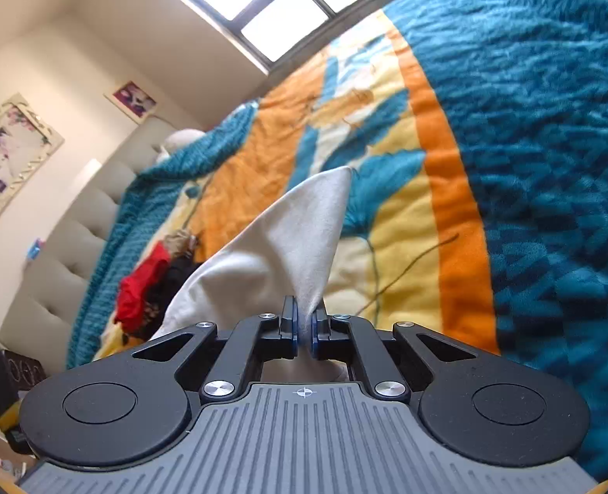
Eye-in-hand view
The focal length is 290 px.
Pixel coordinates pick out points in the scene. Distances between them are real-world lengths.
Point x=142, y=129 and point x=407, y=313 are 206 centimeters apart.
In camera coordinates, point x=211, y=144 has a depth of 135 centimeters.
The distance between the lens and point x=200, y=105 is 217 centimeters.
Looking through the camera, point x=79, y=261 is about 114 centimeters away.
